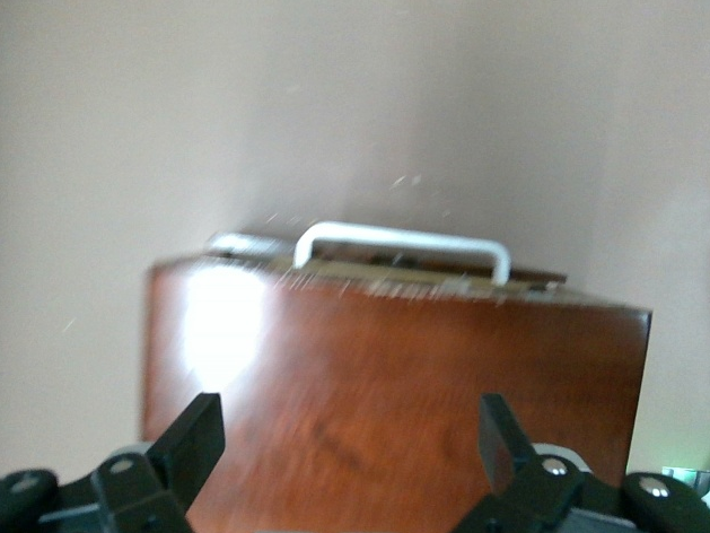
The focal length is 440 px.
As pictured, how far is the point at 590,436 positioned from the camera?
1.014ft

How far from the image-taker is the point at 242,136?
18.66 inches

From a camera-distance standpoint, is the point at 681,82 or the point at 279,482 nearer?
the point at 279,482

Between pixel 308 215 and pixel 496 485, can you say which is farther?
pixel 308 215

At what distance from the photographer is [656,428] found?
0.54 metres

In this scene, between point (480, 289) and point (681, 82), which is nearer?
point (480, 289)

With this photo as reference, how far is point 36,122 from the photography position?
0.46m

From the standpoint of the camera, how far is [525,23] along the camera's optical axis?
485mm

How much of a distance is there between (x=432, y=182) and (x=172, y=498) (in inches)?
17.60

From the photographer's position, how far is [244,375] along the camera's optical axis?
0.29 m

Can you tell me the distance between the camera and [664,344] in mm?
531

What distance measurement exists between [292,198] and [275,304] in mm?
224

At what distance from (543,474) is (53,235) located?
1.721 ft

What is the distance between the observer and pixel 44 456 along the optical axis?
1.593 ft

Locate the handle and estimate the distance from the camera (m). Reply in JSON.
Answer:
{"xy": [404, 237], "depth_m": 0.341}

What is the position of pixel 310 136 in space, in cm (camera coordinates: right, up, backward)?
(-4.8, 14.2, -48.0)

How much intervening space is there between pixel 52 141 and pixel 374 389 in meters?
0.43

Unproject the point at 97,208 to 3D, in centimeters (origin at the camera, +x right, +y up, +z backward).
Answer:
(-27.6, 6.2, -46.8)
